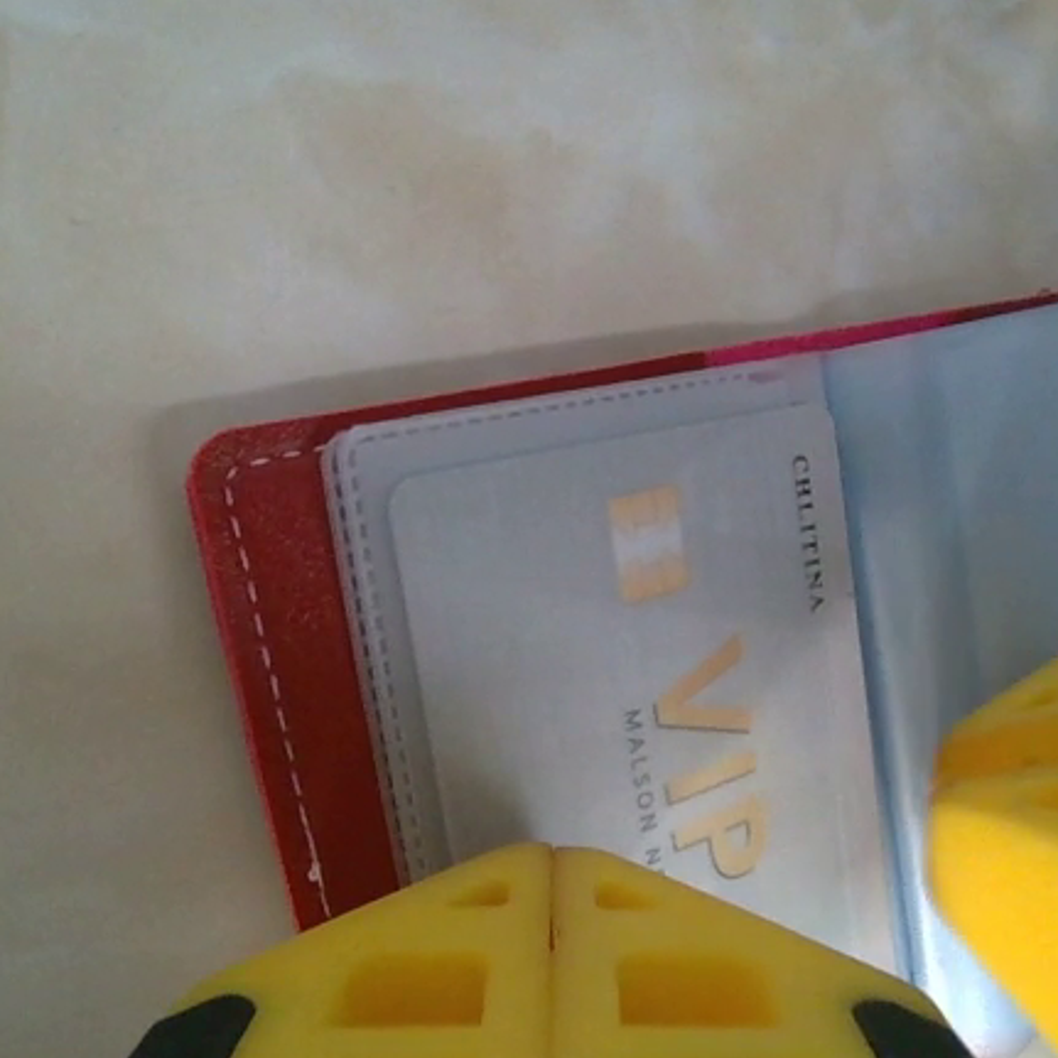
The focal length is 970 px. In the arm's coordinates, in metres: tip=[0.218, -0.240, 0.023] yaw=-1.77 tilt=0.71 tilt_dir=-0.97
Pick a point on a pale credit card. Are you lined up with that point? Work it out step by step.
Pale credit card: at (634, 624)
Where the gripper would land if it went straight down: (499, 869)
Gap right in the image ~ 0.010 m
Gap up in the image ~ 0.026 m
Image right, in the arm's axes = (cos(yaw), sin(yaw)) = (cos(-1.77), sin(-1.77)) = (-0.198, -0.980)
Image up, in the arm's axes = (-sin(yaw), cos(yaw)) = (0.980, -0.198)
Move = gap right * image right + gap up * image up = 0.010 * (-0.198, -0.980) + 0.026 * (0.980, -0.198) = (0.024, -0.015) m
New position = tip + move = (0.218, -0.240) + (0.024, -0.015) = (0.242, -0.255) m
Length of the move = sqrt(0.024**2 + (-0.015)**2) = 0.028 m
Lined up (within 0.02 m)? 0.028 >= 0.02, so no
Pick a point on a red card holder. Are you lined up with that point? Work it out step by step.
Red card holder: at (256, 482)
Where the gripper would land if it went straight down: (499, 869)
Gap right in the image ~ -0.028 m
Gap up in the image ~ 0.039 m
Image right, in the arm's axes = (cos(yaw), sin(yaw)) = (cos(-1.77), sin(-1.77)) = (-0.198, -0.980)
Image up, in the arm's axes = (-sin(yaw), cos(yaw)) = (0.980, -0.198)
Move = gap right * image right + gap up * image up = -0.028 * (-0.198, -0.980) + 0.039 * (0.980, -0.198) = (0.044, 0.020) m
New position = tip + move = (0.218, -0.240) + (0.044, 0.020) = (0.262, -0.220) m
Length of the move = sqrt(0.044**2 + 0.020**2) = 0.048 m
Lined up (within 0.02 m)? 0.048 >= 0.02, so no
